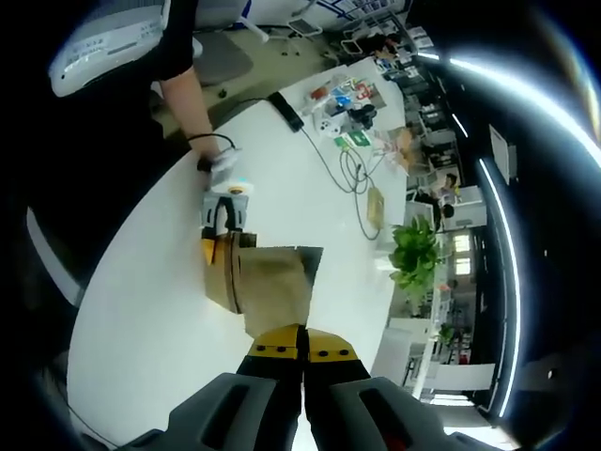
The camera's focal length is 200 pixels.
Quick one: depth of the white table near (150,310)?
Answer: 266 mm
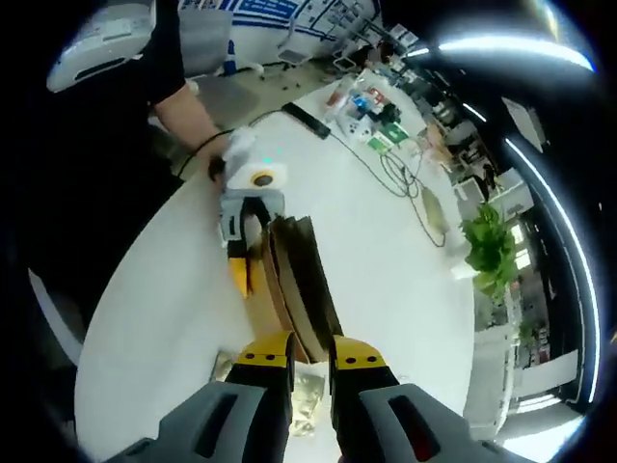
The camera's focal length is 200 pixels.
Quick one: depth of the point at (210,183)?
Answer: 306 mm
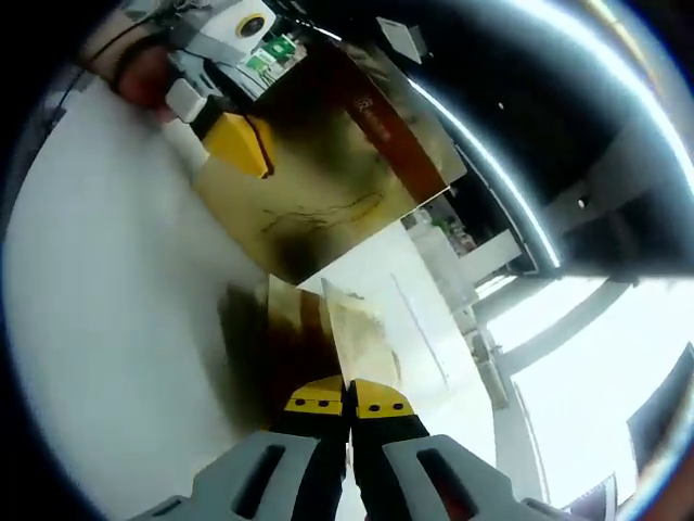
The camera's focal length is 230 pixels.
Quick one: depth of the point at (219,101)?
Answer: 96 mm
